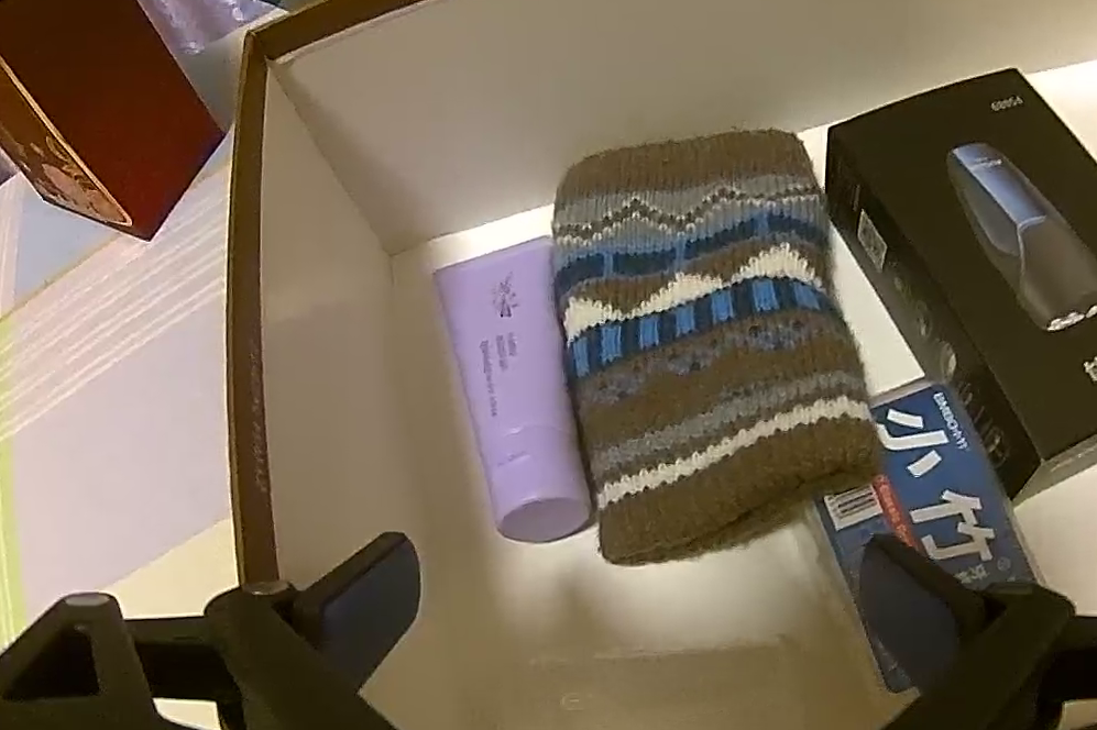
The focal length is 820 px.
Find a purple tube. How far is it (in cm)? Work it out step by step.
Position in the image: (509, 385)
Edge pixels: (459, 388), (565, 373)
Apparent size = √((565 − 459)² + (388 − 373)²) = 107 px
Physical size ≈ 3.4 cm
Depth = focal length × physical size ÷ apparent size = 820 × 3.4 ÷ 107 = 26.1 cm
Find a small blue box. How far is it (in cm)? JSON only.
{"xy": [950, 507], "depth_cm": 20.2}
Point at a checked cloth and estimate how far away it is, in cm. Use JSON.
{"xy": [3, 420], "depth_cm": 29.3}
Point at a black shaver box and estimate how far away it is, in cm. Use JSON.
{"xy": [1013, 266], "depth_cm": 21.8}
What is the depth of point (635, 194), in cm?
27.0
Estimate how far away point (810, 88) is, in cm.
28.3
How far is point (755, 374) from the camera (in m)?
0.22
